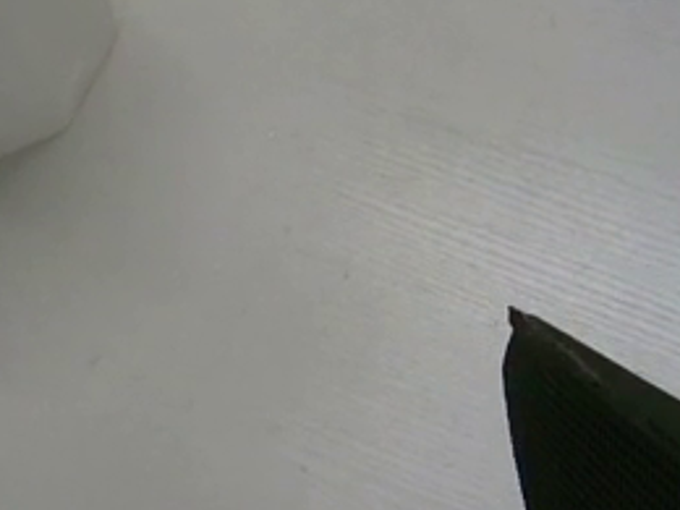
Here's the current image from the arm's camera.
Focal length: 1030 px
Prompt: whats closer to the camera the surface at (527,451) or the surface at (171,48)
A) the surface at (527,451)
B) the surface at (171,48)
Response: A) the surface at (527,451)

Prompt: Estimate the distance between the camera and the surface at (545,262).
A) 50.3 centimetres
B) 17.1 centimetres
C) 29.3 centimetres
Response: A) 50.3 centimetres

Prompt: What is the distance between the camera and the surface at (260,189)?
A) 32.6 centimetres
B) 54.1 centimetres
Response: B) 54.1 centimetres

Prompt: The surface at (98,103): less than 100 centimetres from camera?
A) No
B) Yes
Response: B) Yes

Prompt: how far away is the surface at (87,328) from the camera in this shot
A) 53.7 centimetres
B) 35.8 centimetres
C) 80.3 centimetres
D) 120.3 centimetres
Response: A) 53.7 centimetres

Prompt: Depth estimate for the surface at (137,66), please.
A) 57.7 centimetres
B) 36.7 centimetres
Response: A) 57.7 centimetres

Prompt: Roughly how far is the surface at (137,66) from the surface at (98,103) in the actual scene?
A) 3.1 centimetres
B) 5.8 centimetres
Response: A) 3.1 centimetres

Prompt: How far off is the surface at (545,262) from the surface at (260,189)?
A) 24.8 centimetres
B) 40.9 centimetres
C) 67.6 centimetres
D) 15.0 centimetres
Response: D) 15.0 centimetres

